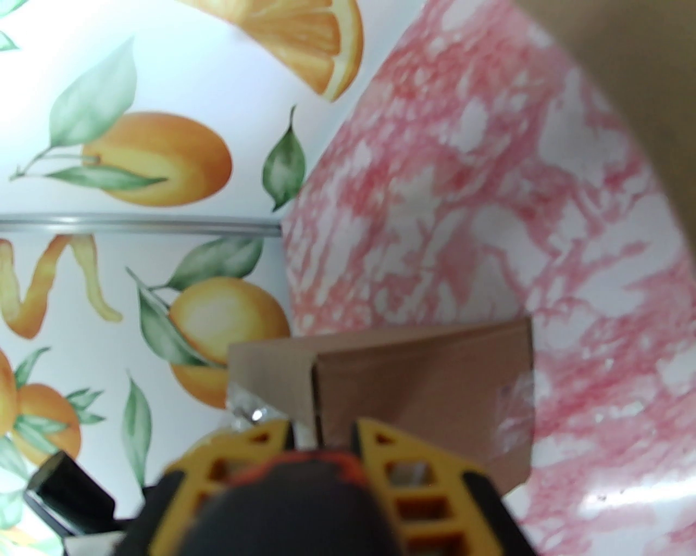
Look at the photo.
Q: How far away from the viewer does the surface at (66, 439) sit? (Unit: cm) Number only.
A: 48.6
Q: Tell me the distance between the surface at (107, 366) and the surface at (556, 65). (Unit: cm) Number only.
A: 79.3
Q: Which one is farther, camera-wise: the surface at (588, 270) or the surface at (107, 366)?
A: surface at (107, 366)
Q: Let me know whether the surface at (186, 121) is farther from the camera than 25 cm. (yes/no)
A: Yes
Q: Where along the depth axis is the surface at (588, 305), counting from the camera? (Unit: cm) Number only.
A: 17.9
